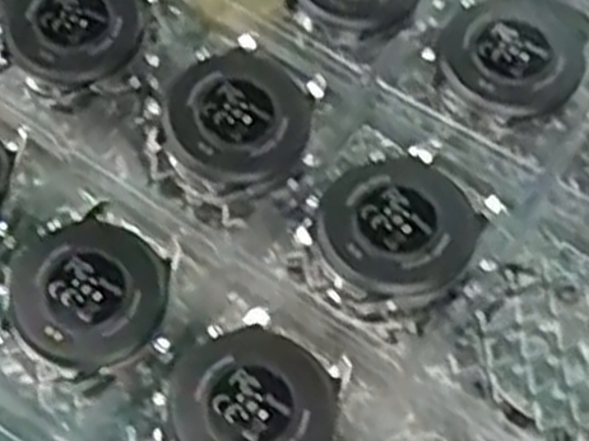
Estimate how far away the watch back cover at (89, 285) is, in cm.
27.6
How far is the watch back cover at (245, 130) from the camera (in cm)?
29.8
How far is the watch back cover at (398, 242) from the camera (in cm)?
28.2
